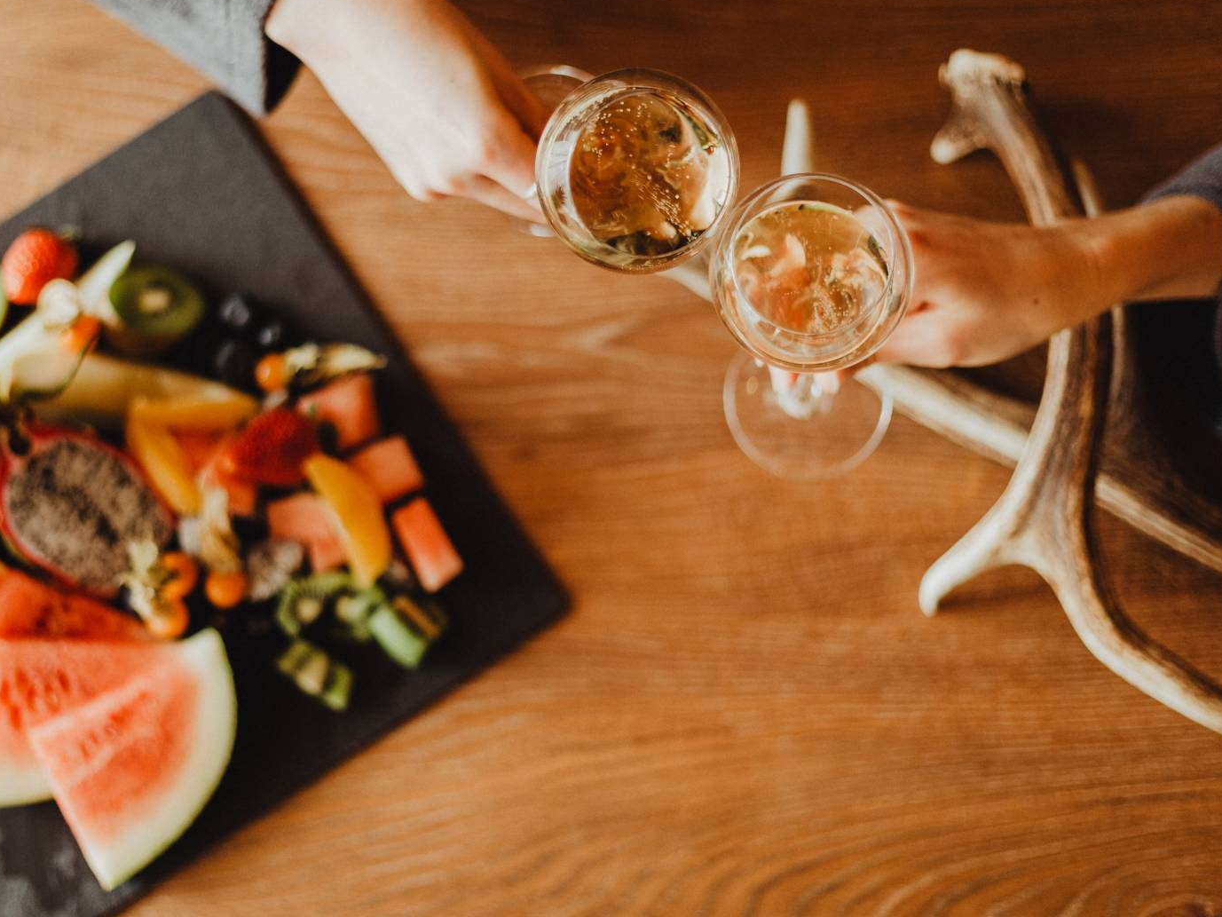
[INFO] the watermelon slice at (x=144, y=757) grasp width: 3 inches.
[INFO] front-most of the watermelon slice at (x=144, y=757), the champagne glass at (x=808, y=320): The champagne glass.
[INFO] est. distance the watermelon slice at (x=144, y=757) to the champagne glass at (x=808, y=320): 14 inches.
